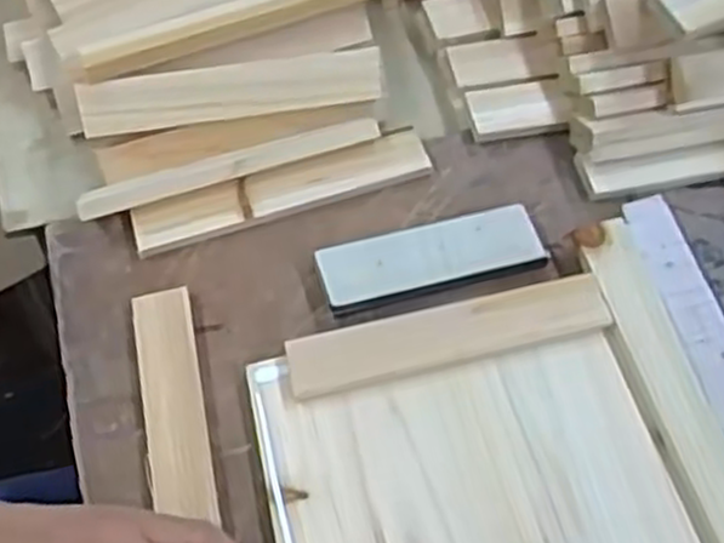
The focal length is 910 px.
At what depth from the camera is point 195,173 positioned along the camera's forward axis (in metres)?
0.466

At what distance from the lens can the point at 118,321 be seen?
0.447 meters

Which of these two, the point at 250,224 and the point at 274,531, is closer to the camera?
the point at 274,531

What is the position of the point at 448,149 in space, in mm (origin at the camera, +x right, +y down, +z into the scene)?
(47, -66, 495)

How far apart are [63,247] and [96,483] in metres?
0.125

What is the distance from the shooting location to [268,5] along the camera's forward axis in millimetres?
475

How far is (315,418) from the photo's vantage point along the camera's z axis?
1.386 feet

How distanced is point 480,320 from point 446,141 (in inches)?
4.45

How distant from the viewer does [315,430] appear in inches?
16.54

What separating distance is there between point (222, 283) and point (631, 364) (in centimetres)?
20.5

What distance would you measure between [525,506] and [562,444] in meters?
0.033

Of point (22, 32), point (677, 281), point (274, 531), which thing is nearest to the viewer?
point (274, 531)

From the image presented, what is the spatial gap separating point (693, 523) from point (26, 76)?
1.370 ft

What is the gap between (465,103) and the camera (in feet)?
1.664

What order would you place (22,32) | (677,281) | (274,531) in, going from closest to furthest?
(274,531), (677,281), (22,32)

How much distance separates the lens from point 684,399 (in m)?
0.428

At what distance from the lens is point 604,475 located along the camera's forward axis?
411 mm

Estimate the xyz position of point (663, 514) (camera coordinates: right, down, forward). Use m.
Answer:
(0.134, 0.108, 0.405)

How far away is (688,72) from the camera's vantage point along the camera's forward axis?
1.522 ft

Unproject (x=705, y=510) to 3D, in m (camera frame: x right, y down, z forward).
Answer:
(0.155, 0.108, 0.411)

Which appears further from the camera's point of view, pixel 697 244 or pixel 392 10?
pixel 392 10

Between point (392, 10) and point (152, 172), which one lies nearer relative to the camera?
point (152, 172)

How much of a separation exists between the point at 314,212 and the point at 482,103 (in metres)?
0.110
